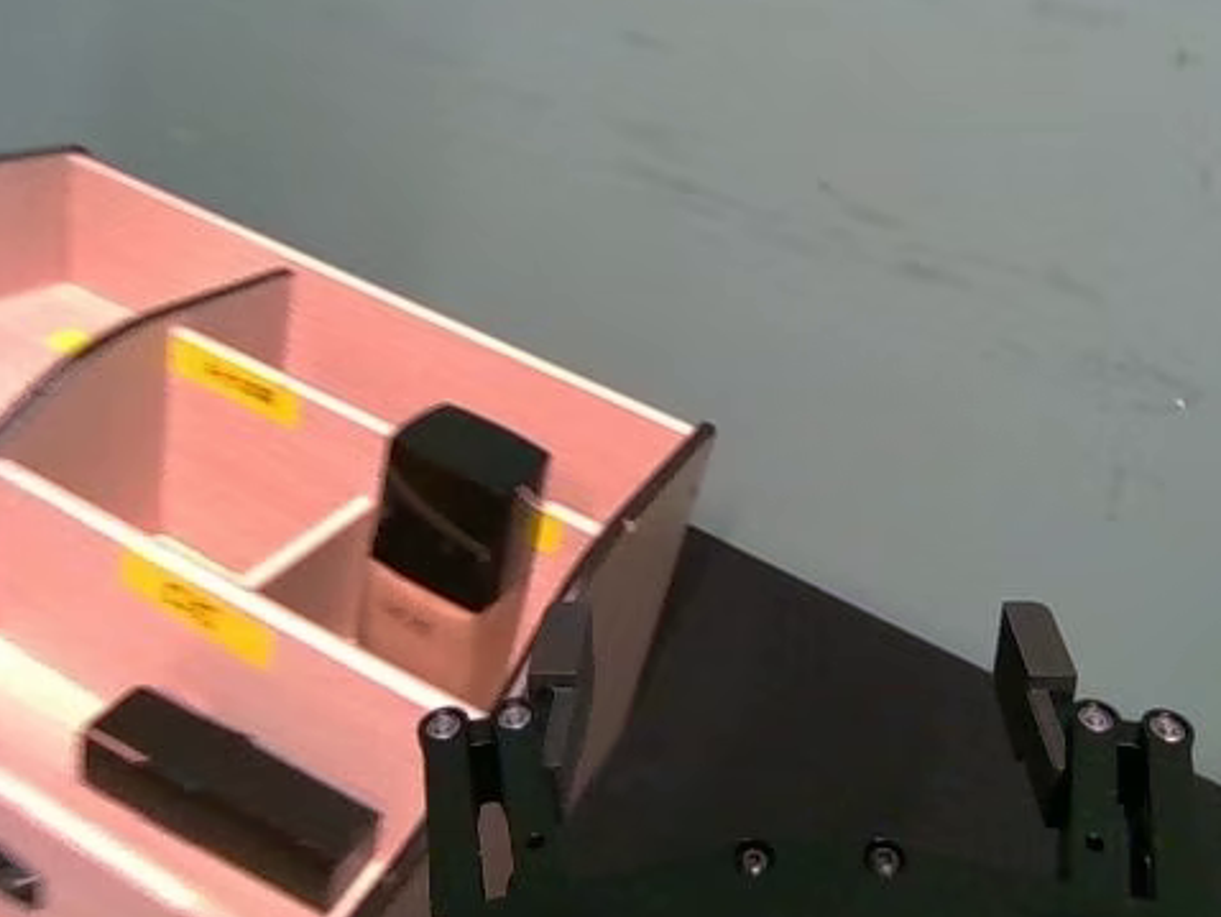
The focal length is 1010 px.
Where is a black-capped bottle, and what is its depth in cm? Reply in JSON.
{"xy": [450, 522], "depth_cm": 26.1}
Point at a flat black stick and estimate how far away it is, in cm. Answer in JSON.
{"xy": [220, 795], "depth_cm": 24.7}
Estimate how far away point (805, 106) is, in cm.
44.8
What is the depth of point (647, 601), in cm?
33.2
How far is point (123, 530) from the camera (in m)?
0.261
